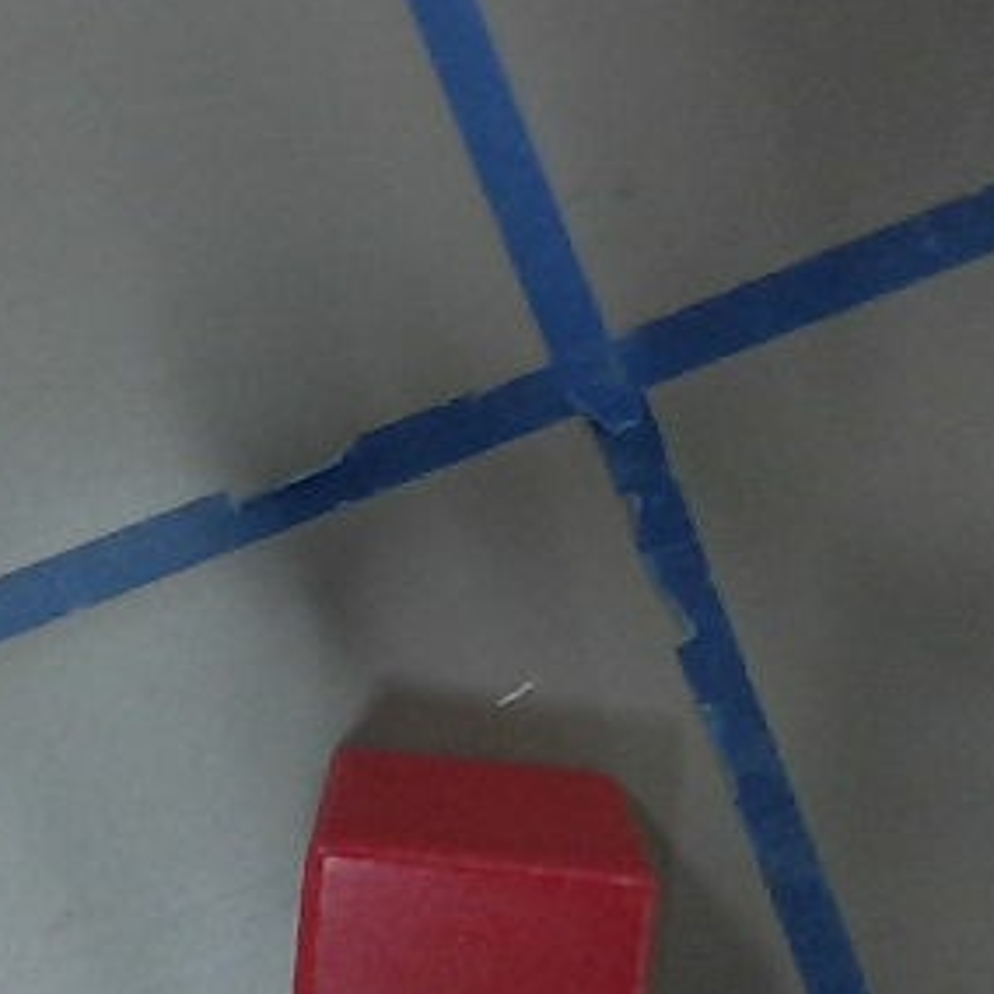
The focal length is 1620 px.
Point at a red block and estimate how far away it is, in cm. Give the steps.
Pixel: (481, 890)
Edge pixels: (300, 949), (645, 986)
Apparent size = sqrt((645 - 300)^2 + (986 - 949)^2) = 347 px
Real size: about 4.8 cm
Depth = focal length * real size / apparent size = 1620 * 4.8 / 347 = 22.4 cm
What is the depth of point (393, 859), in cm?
22.5
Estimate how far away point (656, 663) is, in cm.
26.6
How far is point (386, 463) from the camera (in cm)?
26.1
